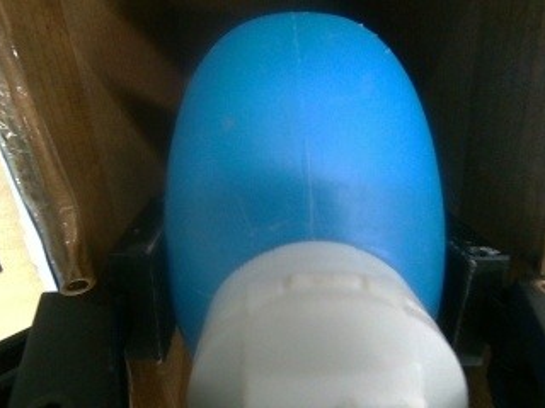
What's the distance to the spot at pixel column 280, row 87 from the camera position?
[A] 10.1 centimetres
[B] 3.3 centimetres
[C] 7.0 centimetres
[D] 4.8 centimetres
[C]
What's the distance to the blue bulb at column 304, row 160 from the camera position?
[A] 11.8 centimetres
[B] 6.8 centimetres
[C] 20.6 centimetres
[B]
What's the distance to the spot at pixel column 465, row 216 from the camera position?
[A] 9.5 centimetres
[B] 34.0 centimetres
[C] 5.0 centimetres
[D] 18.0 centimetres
[A]
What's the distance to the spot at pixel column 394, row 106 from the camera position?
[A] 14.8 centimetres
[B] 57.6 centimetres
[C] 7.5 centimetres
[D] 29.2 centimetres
[C]
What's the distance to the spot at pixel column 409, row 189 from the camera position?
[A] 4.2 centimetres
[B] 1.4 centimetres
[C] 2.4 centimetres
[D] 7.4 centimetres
[D]
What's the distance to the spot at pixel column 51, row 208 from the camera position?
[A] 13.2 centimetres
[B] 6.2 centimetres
[B]
